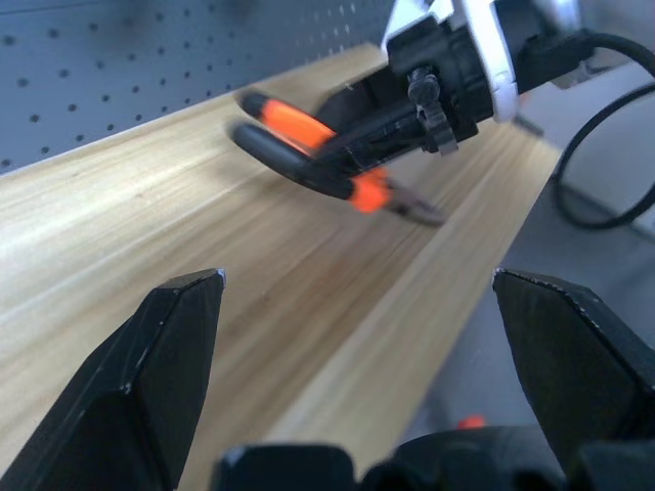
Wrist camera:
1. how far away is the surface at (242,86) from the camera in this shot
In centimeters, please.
I'd estimate 39.6 cm.
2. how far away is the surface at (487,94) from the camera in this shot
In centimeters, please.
Roughly 16.8 cm.
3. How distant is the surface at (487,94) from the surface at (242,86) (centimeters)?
Roughly 29.0 cm in a straight line.
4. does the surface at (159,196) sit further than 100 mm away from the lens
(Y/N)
Y.
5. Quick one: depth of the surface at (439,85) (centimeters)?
Around 16.9 cm.
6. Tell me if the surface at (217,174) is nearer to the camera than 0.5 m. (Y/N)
Y.
